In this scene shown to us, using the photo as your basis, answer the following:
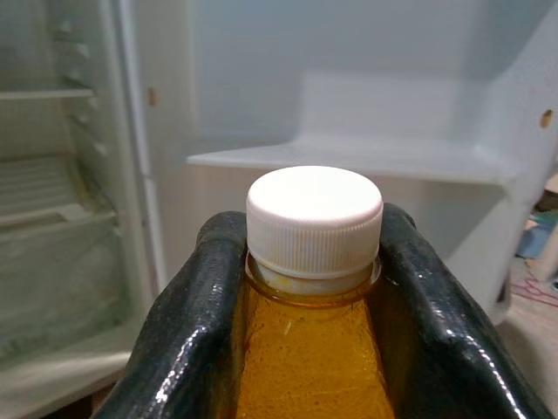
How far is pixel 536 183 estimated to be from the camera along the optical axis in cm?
30.6

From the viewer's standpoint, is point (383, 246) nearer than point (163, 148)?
Yes

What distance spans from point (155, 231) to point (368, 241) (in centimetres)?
32.5

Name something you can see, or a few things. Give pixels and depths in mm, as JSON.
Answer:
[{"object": "white screw cap", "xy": [314, 223], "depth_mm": 61}]

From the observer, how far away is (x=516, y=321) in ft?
3.397

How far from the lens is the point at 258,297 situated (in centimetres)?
7.0

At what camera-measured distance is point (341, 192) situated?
2.79 inches

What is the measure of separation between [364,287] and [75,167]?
728 mm

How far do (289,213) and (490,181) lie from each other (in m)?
0.330

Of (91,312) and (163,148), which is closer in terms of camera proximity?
(163,148)

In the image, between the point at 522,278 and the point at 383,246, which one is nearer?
the point at 383,246

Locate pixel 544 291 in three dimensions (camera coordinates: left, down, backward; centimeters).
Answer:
(-91.1, 29.0, -118.0)

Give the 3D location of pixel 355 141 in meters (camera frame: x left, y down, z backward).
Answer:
(-0.083, -0.070, -0.377)

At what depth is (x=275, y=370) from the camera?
75mm

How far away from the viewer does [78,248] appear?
540mm

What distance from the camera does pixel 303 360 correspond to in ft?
0.240

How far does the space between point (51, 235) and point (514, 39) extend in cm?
61.0

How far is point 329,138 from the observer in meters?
0.381
